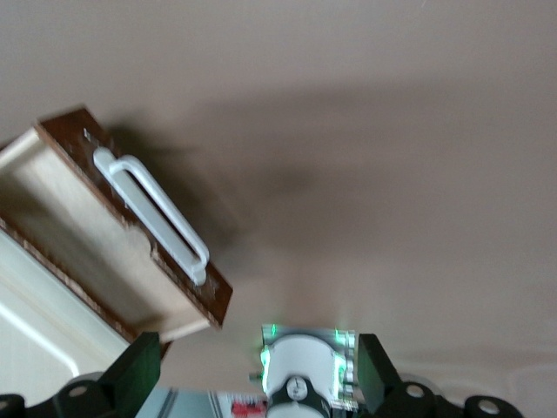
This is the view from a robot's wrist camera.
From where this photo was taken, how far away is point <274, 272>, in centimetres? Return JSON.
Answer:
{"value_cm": 65.9}
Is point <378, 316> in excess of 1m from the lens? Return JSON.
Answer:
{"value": false}
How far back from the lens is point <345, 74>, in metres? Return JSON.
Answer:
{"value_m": 0.448}
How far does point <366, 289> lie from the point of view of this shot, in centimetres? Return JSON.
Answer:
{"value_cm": 65.0}
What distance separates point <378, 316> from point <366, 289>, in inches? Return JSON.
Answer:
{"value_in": 3.1}
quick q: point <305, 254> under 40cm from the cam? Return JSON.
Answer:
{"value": false}
